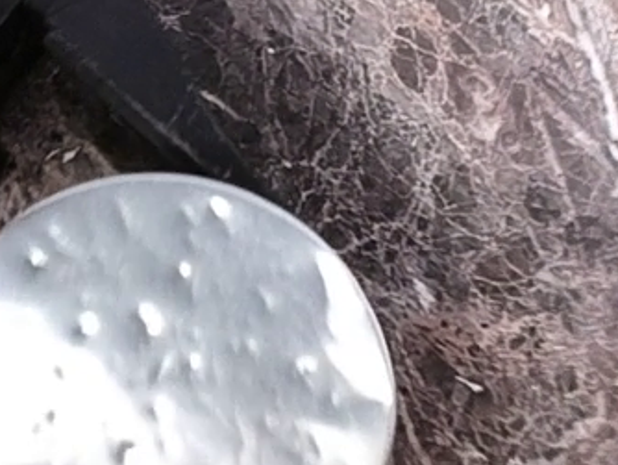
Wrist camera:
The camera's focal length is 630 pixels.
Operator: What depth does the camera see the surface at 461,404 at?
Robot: about 17.4 cm
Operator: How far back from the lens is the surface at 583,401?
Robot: about 18.0 cm
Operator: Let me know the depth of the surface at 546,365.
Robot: about 17.9 cm
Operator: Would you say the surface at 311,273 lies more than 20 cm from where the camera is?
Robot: nope
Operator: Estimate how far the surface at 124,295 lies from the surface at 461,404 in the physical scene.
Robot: about 11.2 cm
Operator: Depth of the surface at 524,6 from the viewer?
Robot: about 18.8 cm
